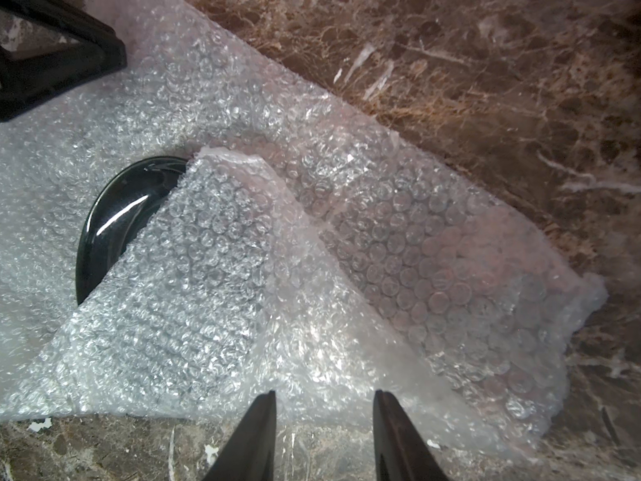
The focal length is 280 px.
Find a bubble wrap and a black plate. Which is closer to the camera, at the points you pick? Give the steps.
Bubble wrap: at (361, 277), depth ≈ 15.8 cm
Black plate: at (134, 193), depth ≈ 18.3 cm
Depths: 15.8 < 18.3
Closer: bubble wrap
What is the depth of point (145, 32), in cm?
20.1
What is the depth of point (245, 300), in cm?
15.6
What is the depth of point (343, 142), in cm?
16.1
